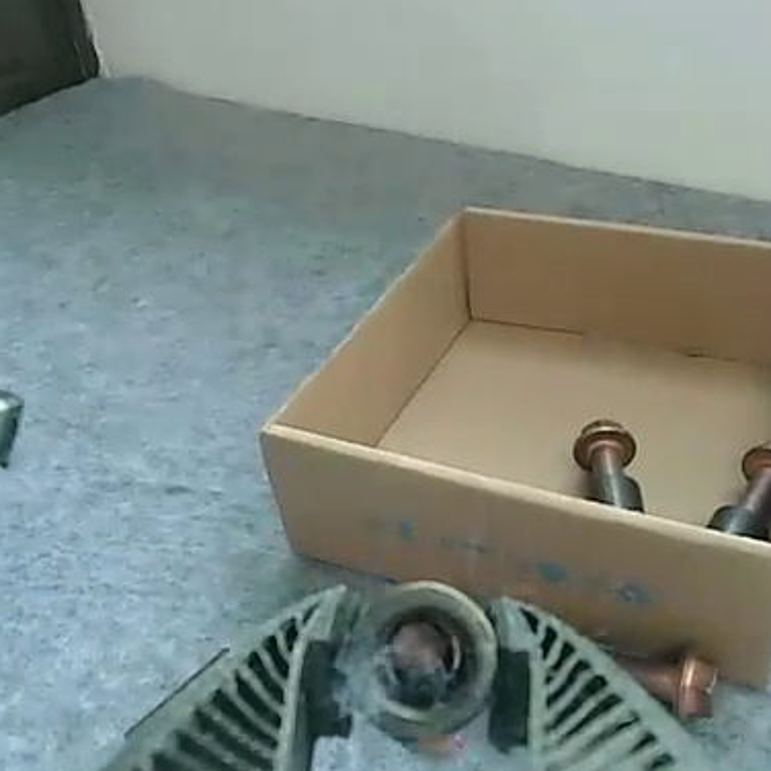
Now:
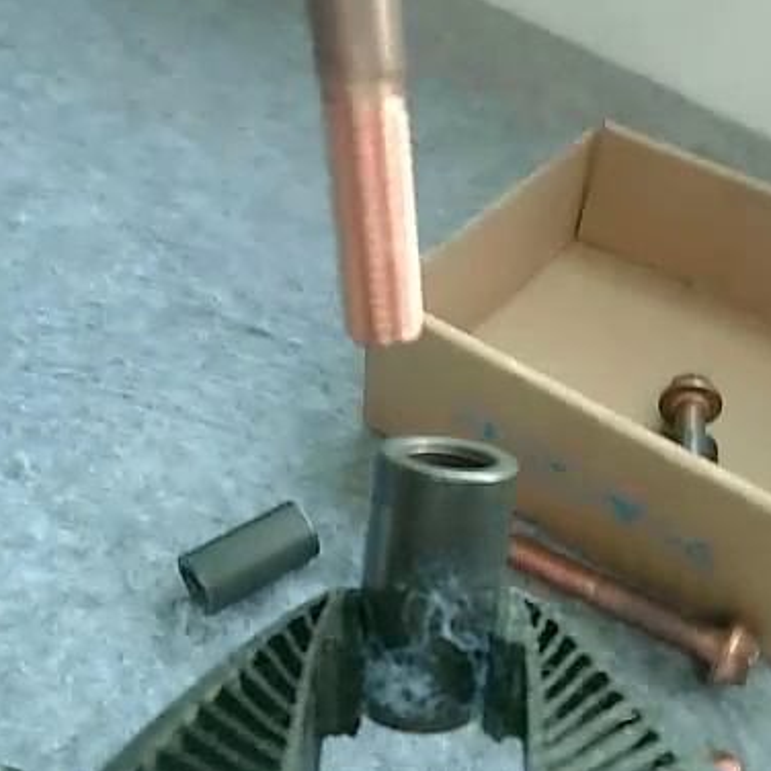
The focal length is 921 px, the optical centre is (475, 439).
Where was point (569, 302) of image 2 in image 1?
[473, 381]
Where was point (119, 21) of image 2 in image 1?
[6, 231]
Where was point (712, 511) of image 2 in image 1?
[629, 551]
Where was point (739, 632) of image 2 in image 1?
[691, 664]
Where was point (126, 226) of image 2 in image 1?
[36, 421]
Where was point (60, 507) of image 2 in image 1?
[5, 715]
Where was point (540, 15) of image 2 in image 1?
[400, 122]
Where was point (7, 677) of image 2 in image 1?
out of view
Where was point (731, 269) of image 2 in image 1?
[618, 310]
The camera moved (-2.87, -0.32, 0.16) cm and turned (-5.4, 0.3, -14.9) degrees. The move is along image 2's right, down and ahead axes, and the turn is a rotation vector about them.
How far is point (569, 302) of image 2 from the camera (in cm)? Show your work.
Match in image 1: (473, 381)
Lens distortion: small
Corrected for the turn = (473, 381) rotated by (5.4, -0.3, 14.9) degrees = (495, 295)
Shift in x = 495 − 569 = -74 px
Pixels from centre = 495 − 475 = 20 px
Depth = (focal length × move right − pixels from centre × move ahead) / shift = (921 × (-2.87) − 20 × 0.16) / (-74) = (-2643.27 − 3.2) / (-74) = -2646.47 / (-74) = 35.8 cm
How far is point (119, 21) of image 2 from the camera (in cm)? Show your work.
Match in image 1: (6, 231)
Lens distortion: small
Corrected for the turn = (6, 231) rotated by (5.4, -0.3, 14.9) degrees = (68, 18)
Shift in x = 68 − 119 = -51 px
Pixels from centre = 68 − 475 = -407 px
Depth = (focal length × move right − pixels from centre × move ahead) / shift = (921 × (-2.87) − (-407) × 0.16) / (-51) = (-2643.27 − (-65.12)) / (-51) = -2578.15 / (-51) = 50.6 cm
